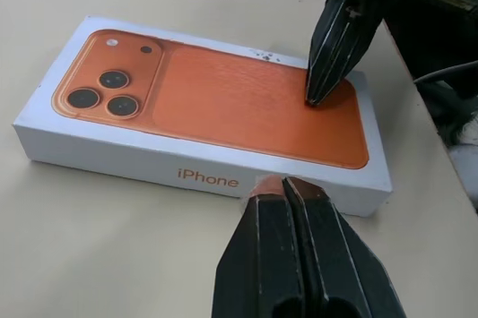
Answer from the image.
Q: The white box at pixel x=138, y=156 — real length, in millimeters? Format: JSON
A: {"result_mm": 177}
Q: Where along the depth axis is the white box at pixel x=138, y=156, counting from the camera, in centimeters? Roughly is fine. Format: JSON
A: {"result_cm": 16}
